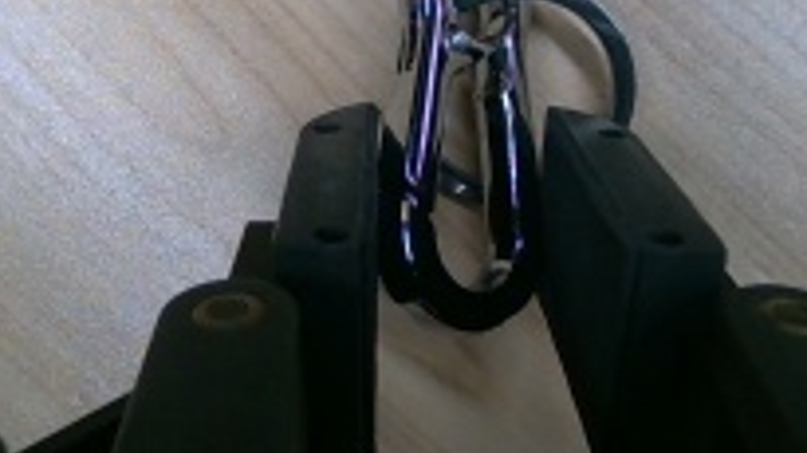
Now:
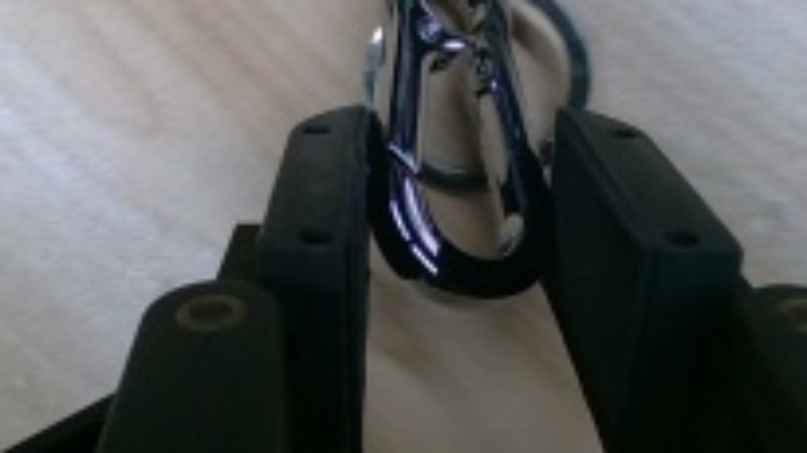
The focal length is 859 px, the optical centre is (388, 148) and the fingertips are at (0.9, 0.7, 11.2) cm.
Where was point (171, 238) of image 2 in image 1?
[224, 254]
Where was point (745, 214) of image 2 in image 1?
out of view
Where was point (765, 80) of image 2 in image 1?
out of view
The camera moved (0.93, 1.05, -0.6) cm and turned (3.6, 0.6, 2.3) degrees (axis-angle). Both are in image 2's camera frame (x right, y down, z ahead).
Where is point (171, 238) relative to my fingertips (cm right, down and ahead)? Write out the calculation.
In image 1: (224, 254)
Lens distortion: small
Corrected for the turn = (224, 254) rotated by (-3.6, -0.6, -2.3) degrees = (218, 316)
Disparity in y = 316 - 238 = 78 px
Pixels from centre = 316 - 148 = 168 px
Depth = (focal length * move down - pixels from centre * move ahead) / disparity = (859 * 1.05 - 168 * (-0.6)) / 78 = (901.95 - (-100.8)) / 78 = 1002.75 / 78 = 12.9 cm
Right of the camera = (x - centre x) * depth / focal length = (171 - 388) * 12.9 / 859 = -3.3 cm
Down from the camera = (y - centre y) * depth / focal length = (238 - 148) * 12.9 / 859 = 1.4 cm
From the fingertips = (right, down, depth) - fingertips = (-3.3, 1.4, 12.9) - (0.9, 0.7, 11.2) = (-4.2, 0.7, 1.7) cm
Between the fingers? maybe
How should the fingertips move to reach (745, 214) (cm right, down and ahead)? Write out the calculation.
In image 1: out of view, so can't triangulate
Depth by eye: about 11.9 cm
Right of the camera = (x - centre x) * depth / focal length = (745 - 388) * 11.9 / 859 = 4.9 cm
Down from the camera = (y - centre y) * depth / focal length = (214 - 148) * 11.9 / 859 = 0.9 cm
From the fingertips = (right, down, depth) - fingertips = (4.9, 0.9, 11.9) - (0.9, 0.7, 11.2) = (4.0, 0.2, 0.7) cm
Between the fingers? maybe
